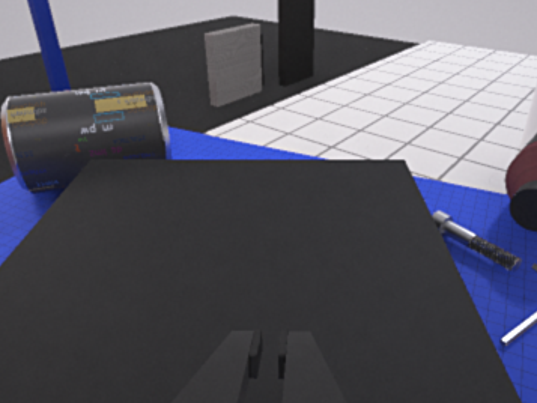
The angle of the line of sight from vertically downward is 59°.
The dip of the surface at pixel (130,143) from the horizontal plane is 82°.
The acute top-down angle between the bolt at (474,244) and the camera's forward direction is 34°.
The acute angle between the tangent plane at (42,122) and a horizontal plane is 45°.
